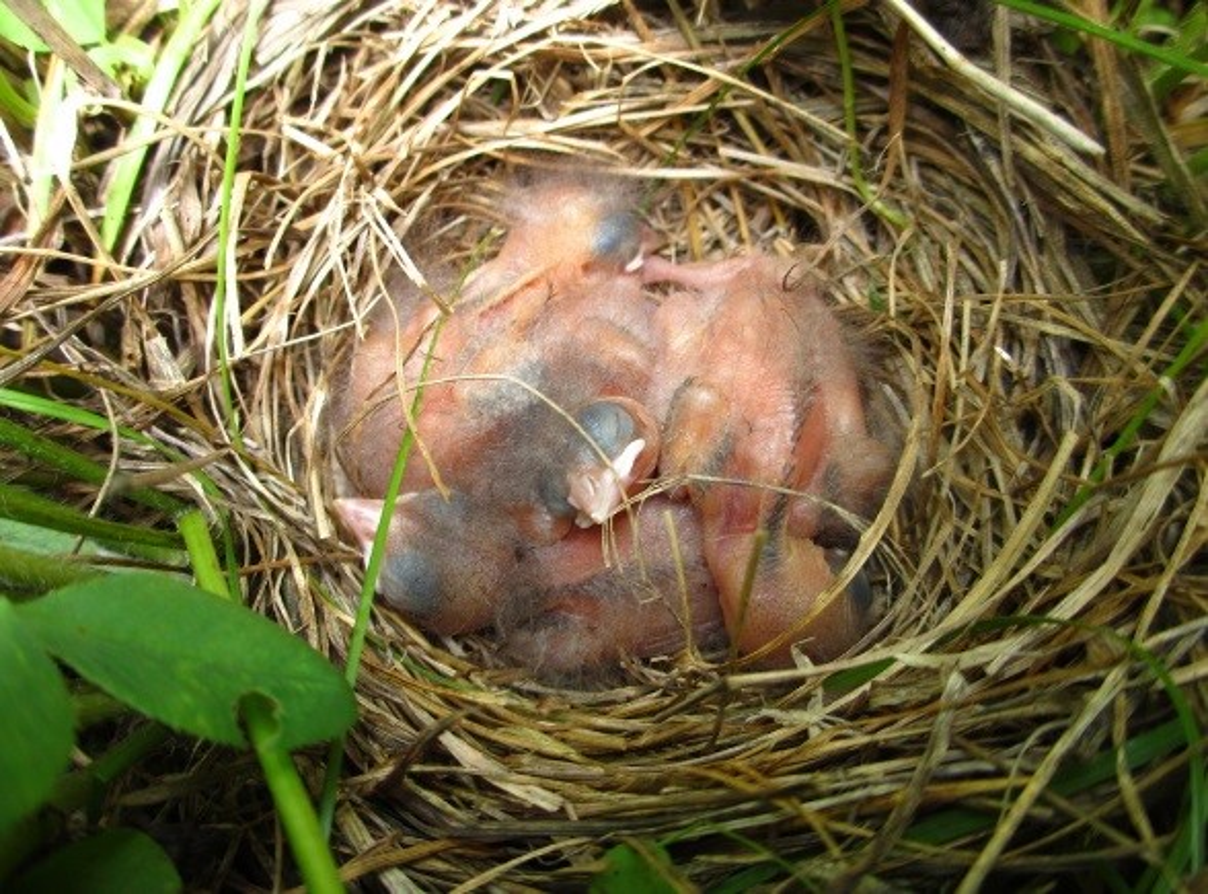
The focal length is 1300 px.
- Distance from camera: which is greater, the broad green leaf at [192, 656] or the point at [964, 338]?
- The point at [964, 338].
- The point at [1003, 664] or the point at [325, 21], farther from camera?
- The point at [325, 21].
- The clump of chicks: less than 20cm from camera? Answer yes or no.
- Yes.
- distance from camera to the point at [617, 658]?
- 14.5cm.
